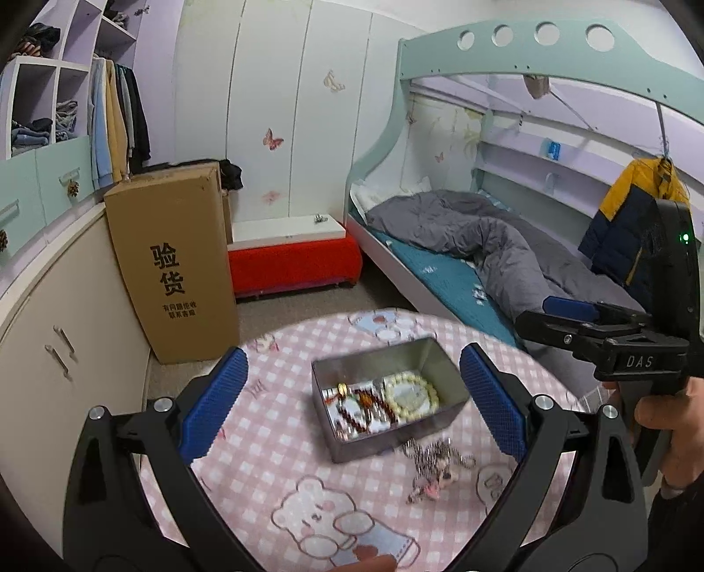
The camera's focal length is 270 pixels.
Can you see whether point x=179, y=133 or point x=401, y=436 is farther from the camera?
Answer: point x=179, y=133
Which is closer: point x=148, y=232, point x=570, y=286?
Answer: point x=148, y=232
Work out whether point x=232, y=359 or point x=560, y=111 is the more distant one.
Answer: point x=560, y=111
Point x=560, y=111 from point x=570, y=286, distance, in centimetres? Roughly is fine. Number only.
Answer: 130
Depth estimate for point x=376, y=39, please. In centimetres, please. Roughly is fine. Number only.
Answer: 125
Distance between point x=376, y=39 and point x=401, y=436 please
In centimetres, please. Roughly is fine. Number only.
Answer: 193
